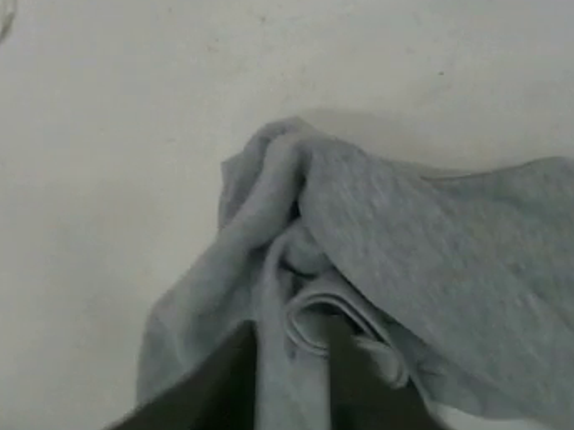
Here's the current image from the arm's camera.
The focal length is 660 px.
Query: The spot at (x=201, y=210) closer than the spot at (x=483, y=240)? Return a boolean.
Result: False
Query: Between the spot at (x=359, y=30) and the spot at (x=389, y=349), which is nearer the lens?
Result: The spot at (x=389, y=349).
Query: Estimate the real-world distance between the spot at (x=508, y=230) and the spot at (x=483, y=240). Report lengths in mm.
Result: About 12 mm.
Query: Tell me the distance between the camera and the spot at (x=508, y=230). Report lengths in mm.
Result: About 290 mm.
Query: What's the distance from my viewpoint to the spot at (x=539, y=90), in mm?
Result: About 298 mm.
Query: What's the depth of the spot at (x=433, y=170) in this frame, in mm?
Result: About 321 mm.
